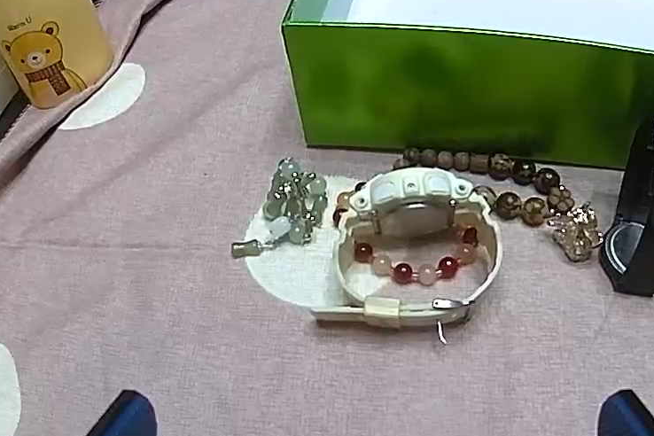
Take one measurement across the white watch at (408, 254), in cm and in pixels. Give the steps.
Physical size ≈ 6.1 cm
Edge pixels: (402, 327), (417, 167)
Apparent size = sqrt((417 - 402)^2 + (327 - 167)^2) = 161 px
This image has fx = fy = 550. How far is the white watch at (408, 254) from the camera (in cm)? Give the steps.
Depth = focal length * physical size / apparent size = 550 * 6.1 / 161 = 20.8 cm
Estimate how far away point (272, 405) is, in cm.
19.6
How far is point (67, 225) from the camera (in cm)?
25.0
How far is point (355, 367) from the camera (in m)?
0.204
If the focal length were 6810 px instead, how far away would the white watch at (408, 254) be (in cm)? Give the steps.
Depth = focal length * physical size / apparent size = 6810 * 6.1 / 161 = 258.0 cm
